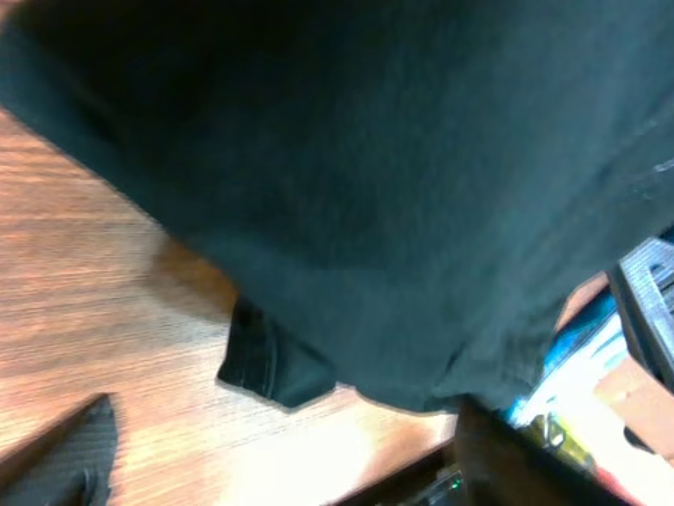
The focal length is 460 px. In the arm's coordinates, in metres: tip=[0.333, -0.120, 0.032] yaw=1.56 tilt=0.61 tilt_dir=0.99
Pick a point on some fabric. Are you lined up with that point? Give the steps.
Fabric: pixel (414, 156)
Spot straight below the gripper: (197, 274)
Offset right in the picture ≈ 0.048 m
Offset up in the picture ≈ 0.036 m
Picture right, in the arm's axes = (cos(yaw), sin(yaw)) = (cos(1.56), sin(1.56)) = (0.011, 1.000)
Picture up, in the arm's axes = (-sin(yaw), cos(yaw)) = (-1.000, 0.011)
Move = offset right × picture right + offset up × picture up = 0.048 × (0.011, 1.000) + 0.036 × (-1.000, 0.011) = (-0.035, 0.048) m
Target = tip + move = (0.333, -0.120) + (-0.035, 0.048) = (0.298, -0.072) m
Length of the move = √((-0.035)² + 0.048²) = 0.059 m
Lined up (within 0.02 m)? 0.059 ≥ 0.02, so no
